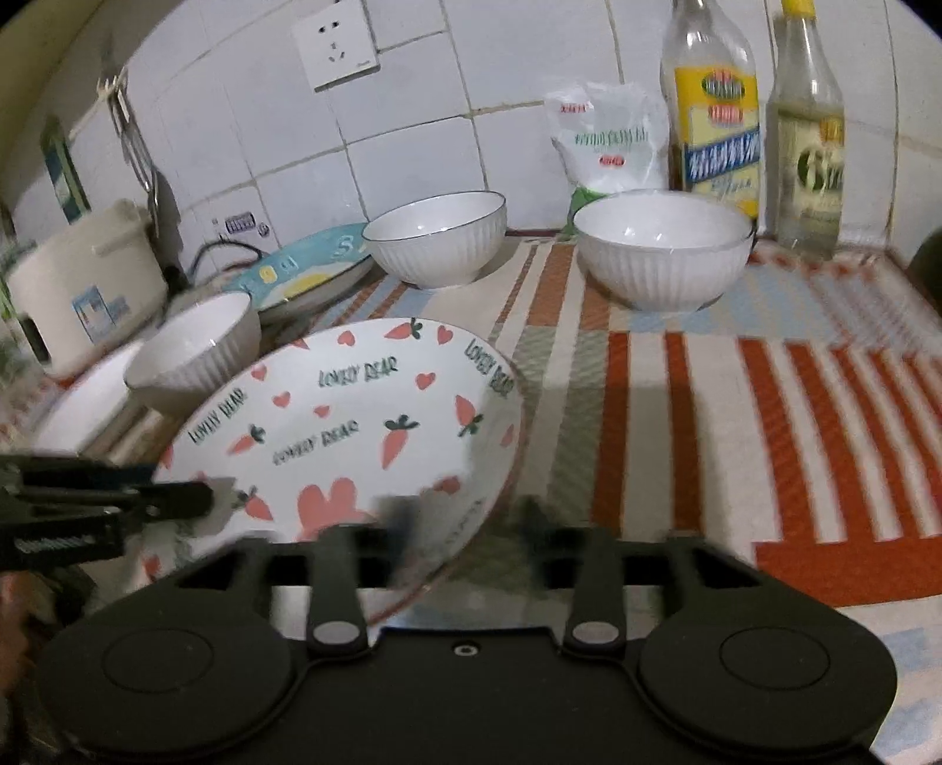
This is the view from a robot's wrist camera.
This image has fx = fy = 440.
<question>Would a 20 cm slot accommodate the small white bowl at (x=430, y=243) widthwise?</question>
<answer>yes</answer>
<question>How far do you reckon the rice cooker at (x=106, y=298) is from the small white bowl at (x=430, y=243)? Reply in plain English.</question>
<answer>The segment joining the rice cooker at (x=106, y=298) and the small white bowl at (x=430, y=243) has a length of 50.9 cm.</answer>
